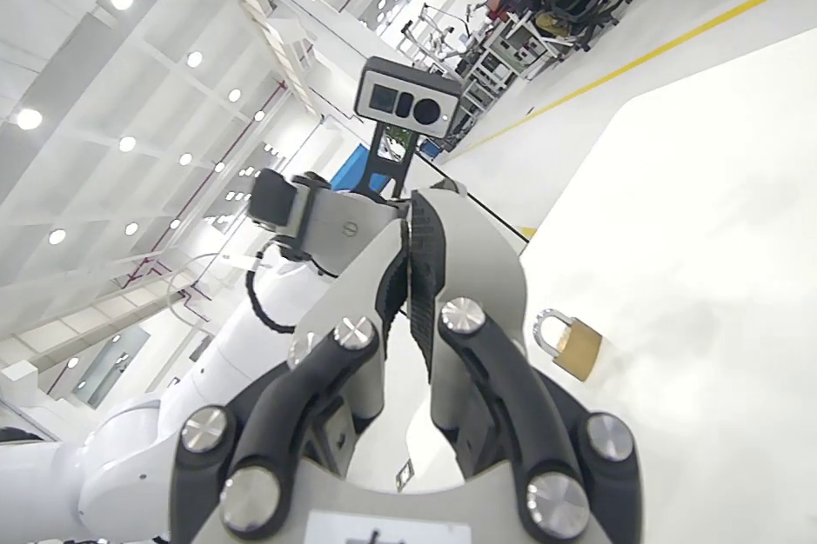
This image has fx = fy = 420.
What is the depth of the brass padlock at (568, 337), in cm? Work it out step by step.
Real span ≈ 4.2 cm
Edge pixels: (553, 359), (580, 320)
Apparent span = √((580 − 553)² + (359 − 320)²) = 47 px
Distance from the camera = focal length × real span ÷ apparent span = 420 × 4.2 ÷ 47 = 37.5 cm
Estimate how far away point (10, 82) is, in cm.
287.4
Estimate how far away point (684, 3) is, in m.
2.648
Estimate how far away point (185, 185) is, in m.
5.825
